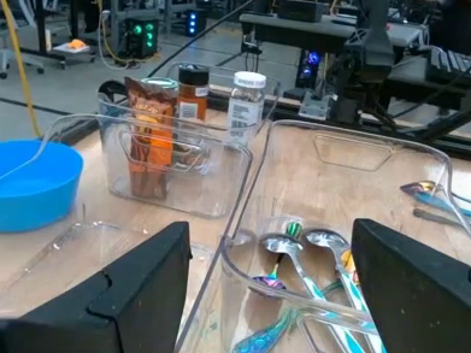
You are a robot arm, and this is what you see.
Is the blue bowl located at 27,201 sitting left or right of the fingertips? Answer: Left.
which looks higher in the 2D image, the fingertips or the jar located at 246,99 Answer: In the 2D image, the jar located at 246,99 appears higher than the fingertips.
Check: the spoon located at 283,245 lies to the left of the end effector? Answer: No.
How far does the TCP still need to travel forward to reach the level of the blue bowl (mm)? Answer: 210 millimetres ahead.
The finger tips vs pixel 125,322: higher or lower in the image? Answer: In the image, the finger tips appear higher than pixel 125,322.
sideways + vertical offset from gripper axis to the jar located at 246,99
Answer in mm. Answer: It's 7 millimetres right and 41 millimetres down in the gripper's frame.
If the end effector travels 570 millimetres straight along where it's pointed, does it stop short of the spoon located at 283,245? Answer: No.
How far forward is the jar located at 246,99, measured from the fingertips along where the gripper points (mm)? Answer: Roughly 422 millimetres.
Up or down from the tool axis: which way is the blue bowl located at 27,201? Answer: It's down.
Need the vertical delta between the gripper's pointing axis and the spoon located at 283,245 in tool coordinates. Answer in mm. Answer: 148 millimetres down in the wrist view.
